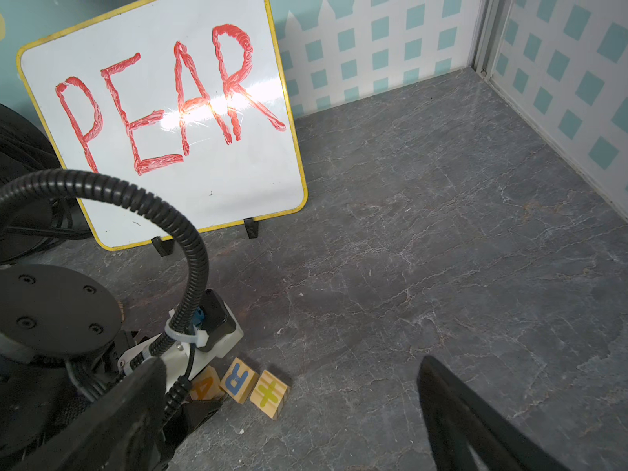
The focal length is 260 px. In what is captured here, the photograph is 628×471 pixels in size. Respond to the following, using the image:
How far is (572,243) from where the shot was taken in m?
0.305

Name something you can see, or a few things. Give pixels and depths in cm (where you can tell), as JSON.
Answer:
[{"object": "whiteboard", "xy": [166, 195]}, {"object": "floor", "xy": [451, 244], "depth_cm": 33.0}]

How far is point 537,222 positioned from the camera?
325 mm

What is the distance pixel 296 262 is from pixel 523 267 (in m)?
0.252

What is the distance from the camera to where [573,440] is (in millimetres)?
224

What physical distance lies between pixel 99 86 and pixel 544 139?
2.006 feet

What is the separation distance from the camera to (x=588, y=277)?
0.932ft

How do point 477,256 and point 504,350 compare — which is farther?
point 477,256

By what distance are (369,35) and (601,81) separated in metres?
0.330

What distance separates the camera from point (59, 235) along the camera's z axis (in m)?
0.428

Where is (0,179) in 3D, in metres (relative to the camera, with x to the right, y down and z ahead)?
(-0.479, -0.079, 0.359)

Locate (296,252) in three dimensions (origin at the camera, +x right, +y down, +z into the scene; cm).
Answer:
(-2.6, 2.1, 36.6)

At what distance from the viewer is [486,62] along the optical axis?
1.717 feet

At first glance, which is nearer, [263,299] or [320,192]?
[263,299]

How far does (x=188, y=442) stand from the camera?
0.870 feet

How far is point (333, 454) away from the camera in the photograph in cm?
24.1

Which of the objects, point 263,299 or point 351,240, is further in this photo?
point 351,240

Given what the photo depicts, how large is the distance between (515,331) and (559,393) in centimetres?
4.9
